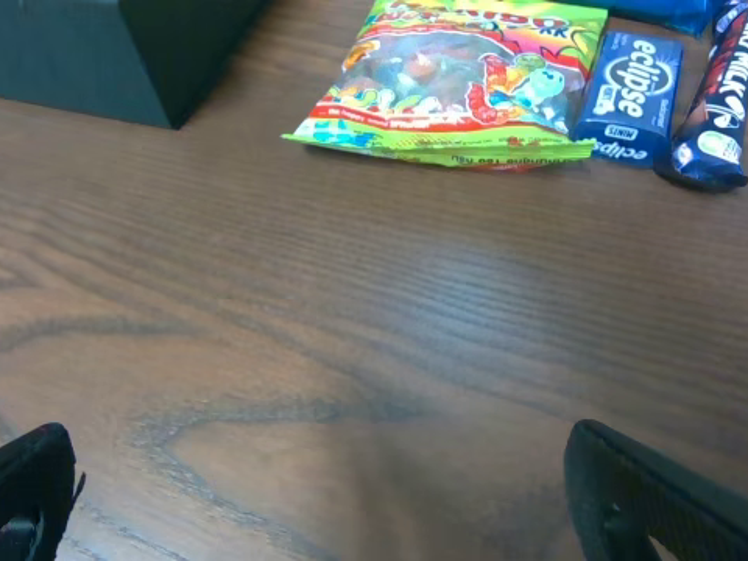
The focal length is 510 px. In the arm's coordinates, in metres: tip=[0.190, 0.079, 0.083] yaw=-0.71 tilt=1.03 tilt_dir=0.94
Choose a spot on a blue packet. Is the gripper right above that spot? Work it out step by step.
Blue packet: at (625, 116)
Going straight down, the gripper lands at: (344, 533)
Gap right in the image ≈ 0.134 m
Gap up in the image ≈ 0.166 m
Image right, in the arm's axes = (cos(yaw), sin(yaw)) = (cos(-0.71), sin(-0.71)) = (0.758, -0.652)
Image up, in the arm's axes = (-sin(yaw), cos(yaw)) = (0.652, 0.758)
Move = gap right × image right + gap up × image up = 0.134 × (0.758, -0.652) + 0.166 × (0.652, 0.758) = (0.210, 0.038) m
Target = tip + move = (0.190, 0.079) + (0.210, 0.038) = (0.400, 0.117) m
Length of the move = √(0.210² + 0.038²) = 0.213 m
Lined up (within 0.02 m)? 0.213 ≥ 0.02, so no
